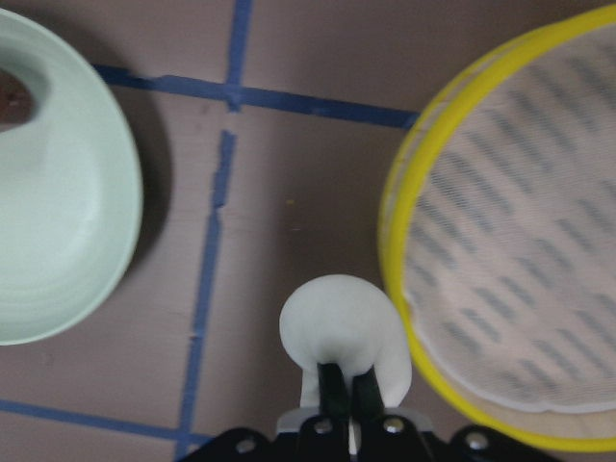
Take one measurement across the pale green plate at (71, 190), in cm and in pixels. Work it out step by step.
Physical size ~ 16.0 cm
Edge pixels: (71, 48), (71, 325)
Size in the image = 325 - 48 = 277 px
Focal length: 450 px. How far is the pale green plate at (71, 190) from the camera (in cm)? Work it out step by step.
Depth = focal length * physical size / size in the image = 450 * 16.0 / 277 = 26.0 cm
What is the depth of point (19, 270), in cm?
29.1
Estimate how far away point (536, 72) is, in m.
0.219
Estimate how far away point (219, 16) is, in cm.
25.2
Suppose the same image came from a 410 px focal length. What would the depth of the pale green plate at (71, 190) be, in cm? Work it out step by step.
Depth = focal length * physical size / size in the image = 410 * 16.0 / 277 = 23.7 cm
